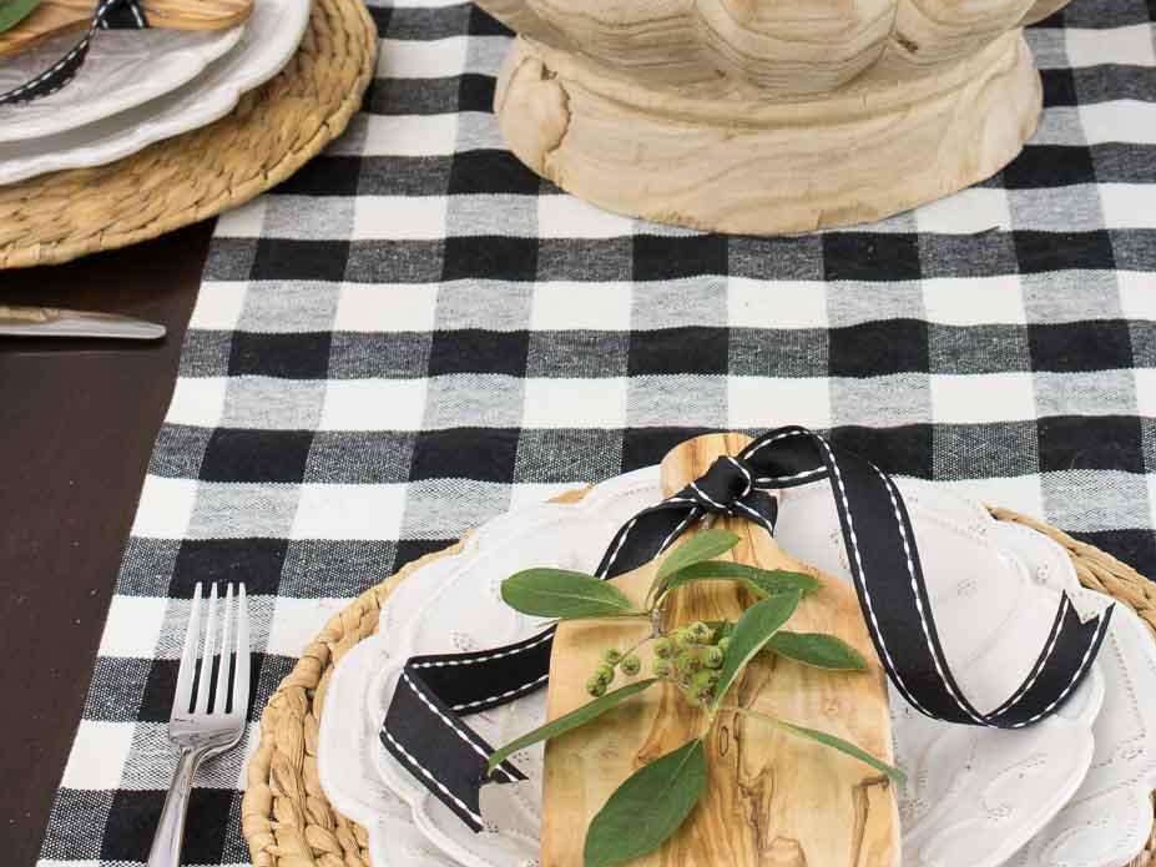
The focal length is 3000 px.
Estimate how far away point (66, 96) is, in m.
1.376
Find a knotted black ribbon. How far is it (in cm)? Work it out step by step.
Location: (738, 497)
Edges: (397, 685), (1107, 608)
Size in the image = √((1107 − 397)² + (685 − 608)²) = 714 px
Physical size ≈ 24.8 cm
Distance from the camera = focal length × physical size ÷ size in the image = 3000 × 24.8 ÷ 714 = 104.2 cm
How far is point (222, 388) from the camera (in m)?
1.284
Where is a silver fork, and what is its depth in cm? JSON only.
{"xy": [195, 741], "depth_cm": 110.8}
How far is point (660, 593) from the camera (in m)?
1.036
